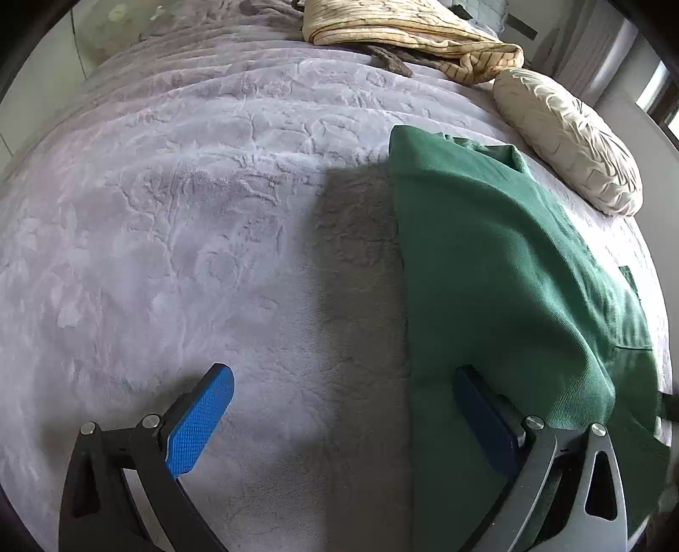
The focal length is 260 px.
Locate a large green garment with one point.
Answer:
(509, 263)

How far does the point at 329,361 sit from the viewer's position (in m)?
0.124

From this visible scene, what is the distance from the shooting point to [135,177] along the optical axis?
0.156 m

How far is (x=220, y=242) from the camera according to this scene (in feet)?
0.464

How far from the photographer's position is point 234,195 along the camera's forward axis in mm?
153

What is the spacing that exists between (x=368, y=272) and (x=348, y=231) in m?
0.029

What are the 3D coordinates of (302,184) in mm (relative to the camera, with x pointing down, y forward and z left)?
(-70, 166, 26)

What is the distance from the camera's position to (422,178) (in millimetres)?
143

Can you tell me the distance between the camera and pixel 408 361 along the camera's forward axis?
0.131 m

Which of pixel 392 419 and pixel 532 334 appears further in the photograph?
pixel 392 419

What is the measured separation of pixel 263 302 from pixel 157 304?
0.065 m

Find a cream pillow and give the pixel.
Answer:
(568, 140)

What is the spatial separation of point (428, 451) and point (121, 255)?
216 millimetres

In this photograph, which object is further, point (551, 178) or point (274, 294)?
point (551, 178)

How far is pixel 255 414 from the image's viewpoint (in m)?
0.108

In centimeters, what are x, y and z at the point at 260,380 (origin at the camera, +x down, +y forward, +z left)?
(4.4, 11.5, 3.8)

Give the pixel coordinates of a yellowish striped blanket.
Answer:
[407,34]

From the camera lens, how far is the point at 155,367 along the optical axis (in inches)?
4.22

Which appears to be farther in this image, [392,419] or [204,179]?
[204,179]

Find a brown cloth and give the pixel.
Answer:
[390,60]

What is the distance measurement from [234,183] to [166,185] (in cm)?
6.0
